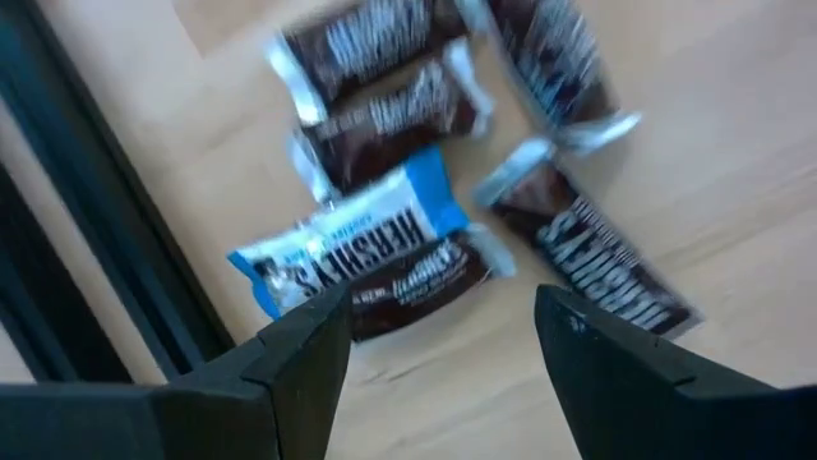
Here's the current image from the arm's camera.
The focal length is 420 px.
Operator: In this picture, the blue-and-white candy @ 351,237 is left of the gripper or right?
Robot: I'm going with left.
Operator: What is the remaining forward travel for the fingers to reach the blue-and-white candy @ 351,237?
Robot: About 4.5cm.
